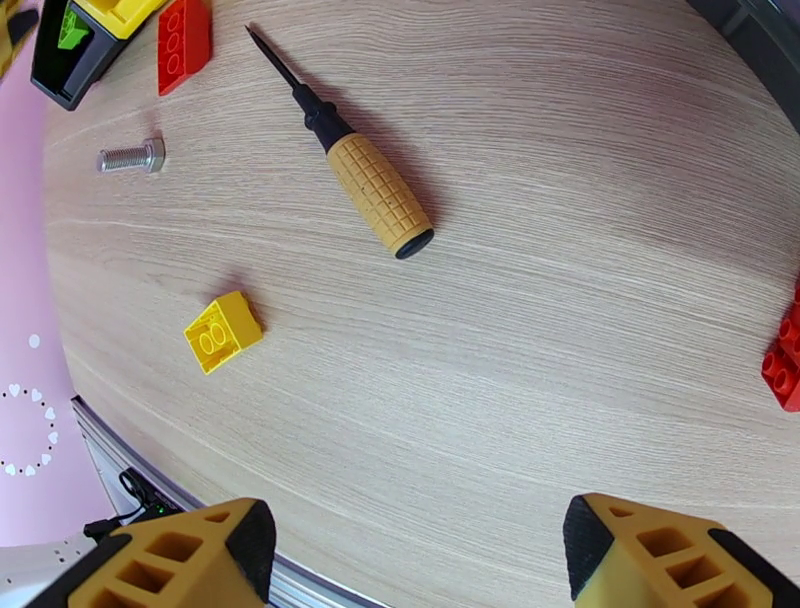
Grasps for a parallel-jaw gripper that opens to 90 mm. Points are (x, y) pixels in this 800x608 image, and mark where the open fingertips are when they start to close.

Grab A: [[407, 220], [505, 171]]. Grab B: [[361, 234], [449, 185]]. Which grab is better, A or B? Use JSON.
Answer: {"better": "B", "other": "finger_hits_object"}

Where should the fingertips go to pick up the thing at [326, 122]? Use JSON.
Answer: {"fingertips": [[296, 135], [346, 80]]}

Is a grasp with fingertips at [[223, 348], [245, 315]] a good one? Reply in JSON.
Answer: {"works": false, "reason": "too_narrow"}

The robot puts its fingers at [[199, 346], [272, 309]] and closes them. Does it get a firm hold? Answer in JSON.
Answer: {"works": true}

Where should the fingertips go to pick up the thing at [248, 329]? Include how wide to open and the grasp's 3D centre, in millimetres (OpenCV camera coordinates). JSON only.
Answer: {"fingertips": [[211, 292], [252, 368]], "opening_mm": 53, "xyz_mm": [-110, 9, 238]}

